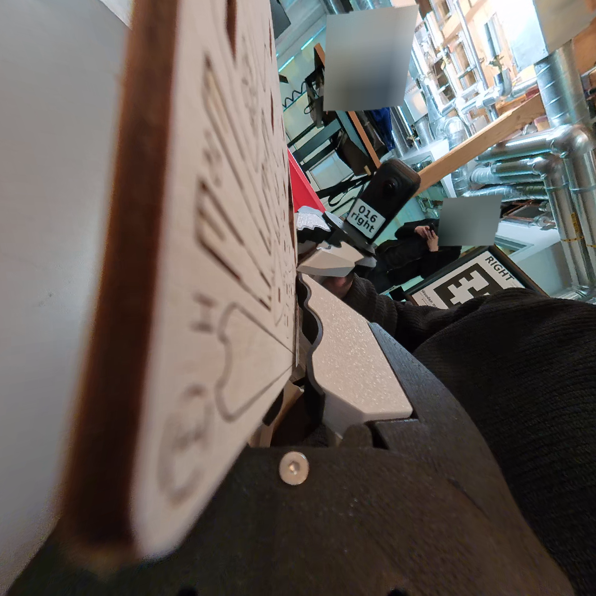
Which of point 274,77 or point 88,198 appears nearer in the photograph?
point 274,77

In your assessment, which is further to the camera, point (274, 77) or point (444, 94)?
point (444, 94)

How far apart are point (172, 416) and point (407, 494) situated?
45mm

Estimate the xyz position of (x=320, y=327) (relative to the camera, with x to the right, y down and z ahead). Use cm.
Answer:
(0.8, 1.1, 9.4)

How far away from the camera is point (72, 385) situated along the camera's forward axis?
0.332ft

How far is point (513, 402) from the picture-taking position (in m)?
0.239

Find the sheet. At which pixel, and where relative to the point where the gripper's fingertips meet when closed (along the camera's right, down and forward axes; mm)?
(225, 290), offset (-13, 13, -108)

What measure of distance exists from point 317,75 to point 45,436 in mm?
2082

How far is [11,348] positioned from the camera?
91 millimetres

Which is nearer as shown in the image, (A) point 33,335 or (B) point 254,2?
(B) point 254,2

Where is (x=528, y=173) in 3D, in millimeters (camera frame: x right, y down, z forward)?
(2234, -1200, 2420)

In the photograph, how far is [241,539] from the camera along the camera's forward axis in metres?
0.041

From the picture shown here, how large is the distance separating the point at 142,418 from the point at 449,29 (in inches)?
197.43

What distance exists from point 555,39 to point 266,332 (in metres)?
3.064

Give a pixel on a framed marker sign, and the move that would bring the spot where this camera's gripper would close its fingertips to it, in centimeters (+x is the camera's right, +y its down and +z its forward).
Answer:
(467, 283), offset (53.7, -3.0, 63.7)

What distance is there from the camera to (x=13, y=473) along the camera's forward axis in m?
0.077

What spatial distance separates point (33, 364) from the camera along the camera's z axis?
0.309ft

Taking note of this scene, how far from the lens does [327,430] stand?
266mm

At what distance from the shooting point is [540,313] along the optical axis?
287 millimetres
